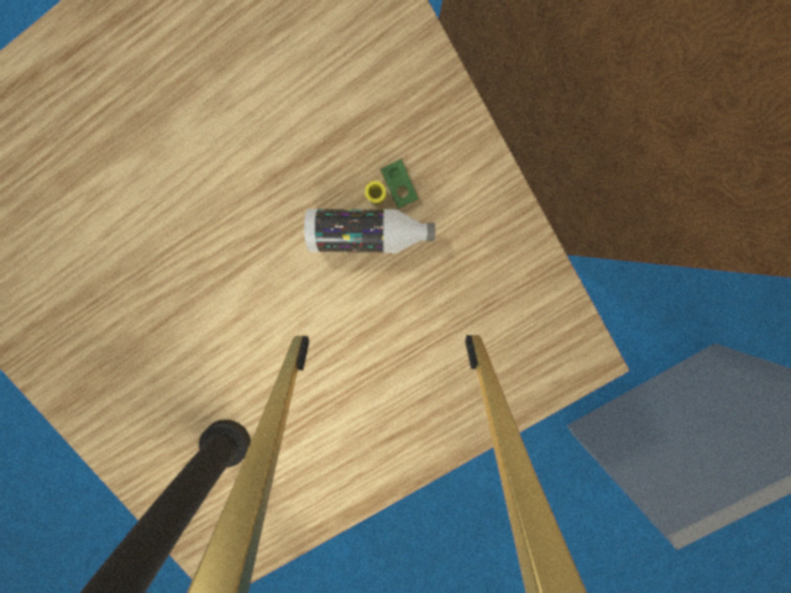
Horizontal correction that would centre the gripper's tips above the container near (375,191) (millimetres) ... 119
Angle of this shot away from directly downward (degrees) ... 10
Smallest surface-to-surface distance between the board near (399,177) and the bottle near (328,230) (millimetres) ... 10
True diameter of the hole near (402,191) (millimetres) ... 19
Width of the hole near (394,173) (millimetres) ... 19
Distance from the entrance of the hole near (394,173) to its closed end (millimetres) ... 7
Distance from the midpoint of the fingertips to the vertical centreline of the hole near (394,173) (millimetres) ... 148
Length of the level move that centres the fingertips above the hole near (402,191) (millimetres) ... 121
